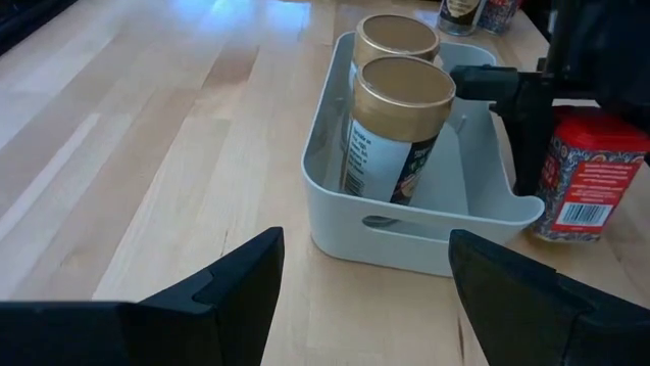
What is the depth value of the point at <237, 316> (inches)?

roughly 2.7 in

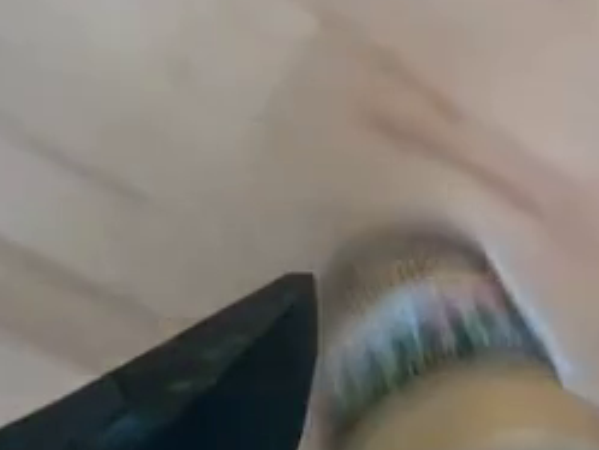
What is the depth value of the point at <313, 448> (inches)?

roughly 9.9 in

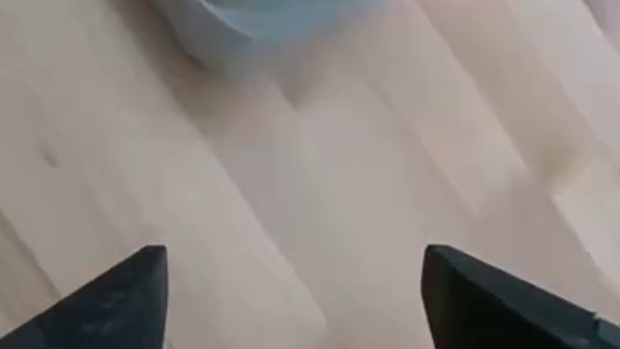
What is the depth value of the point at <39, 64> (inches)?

roughly 10.1 in

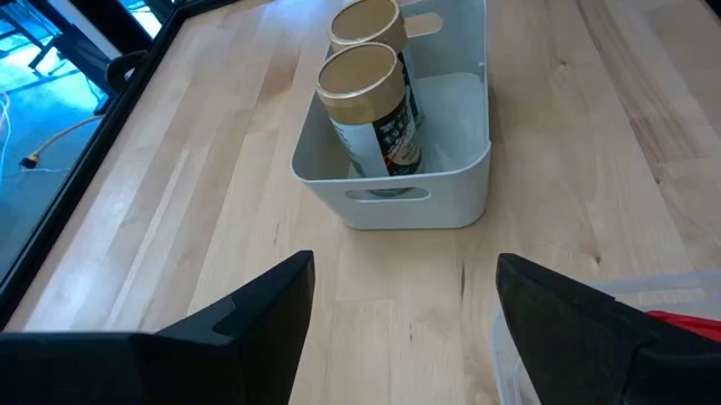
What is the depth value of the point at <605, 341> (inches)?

roughly 2.5 in

